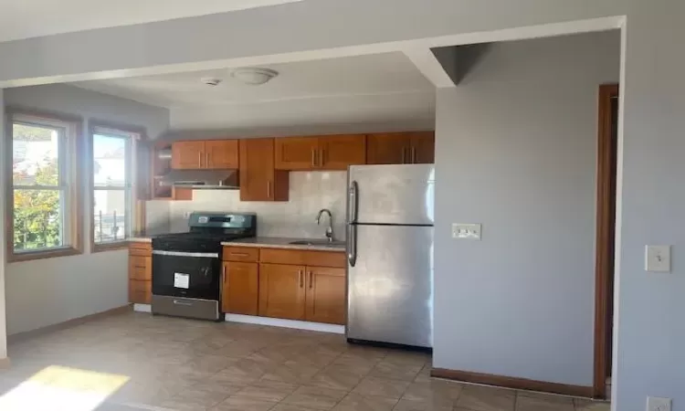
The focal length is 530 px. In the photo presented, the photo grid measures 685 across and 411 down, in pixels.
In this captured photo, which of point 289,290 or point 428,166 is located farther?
point 289,290

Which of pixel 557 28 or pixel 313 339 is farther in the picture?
pixel 313 339

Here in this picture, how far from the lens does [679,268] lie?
2176 millimetres

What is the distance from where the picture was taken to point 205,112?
244 inches

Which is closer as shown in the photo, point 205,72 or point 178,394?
point 178,394

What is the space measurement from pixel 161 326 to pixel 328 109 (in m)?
2.77

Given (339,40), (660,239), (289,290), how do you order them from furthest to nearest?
1. (289,290)
2. (339,40)
3. (660,239)

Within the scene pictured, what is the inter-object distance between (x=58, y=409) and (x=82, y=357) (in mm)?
1045

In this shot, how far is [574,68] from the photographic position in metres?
3.47

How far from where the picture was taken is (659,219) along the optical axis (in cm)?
219

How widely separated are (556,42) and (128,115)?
14.4 ft

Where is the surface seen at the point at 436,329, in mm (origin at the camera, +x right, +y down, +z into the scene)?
(673, 890, 3840)

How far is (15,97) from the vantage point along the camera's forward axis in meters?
4.50

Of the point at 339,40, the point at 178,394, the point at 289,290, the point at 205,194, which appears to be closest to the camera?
the point at 339,40

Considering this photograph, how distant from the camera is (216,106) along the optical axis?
6.13 meters

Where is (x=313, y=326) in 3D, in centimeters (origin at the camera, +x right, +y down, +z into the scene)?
(-28, 117, 517)

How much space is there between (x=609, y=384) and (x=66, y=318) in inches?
185

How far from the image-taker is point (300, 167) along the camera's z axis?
5406 millimetres

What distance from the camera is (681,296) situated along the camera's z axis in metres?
2.18

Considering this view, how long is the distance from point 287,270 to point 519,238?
2371 millimetres

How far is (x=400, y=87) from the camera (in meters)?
5.12

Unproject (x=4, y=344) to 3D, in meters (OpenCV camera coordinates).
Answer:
(-2.53, 1.04, 3.98)

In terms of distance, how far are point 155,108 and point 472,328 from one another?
4.42 meters
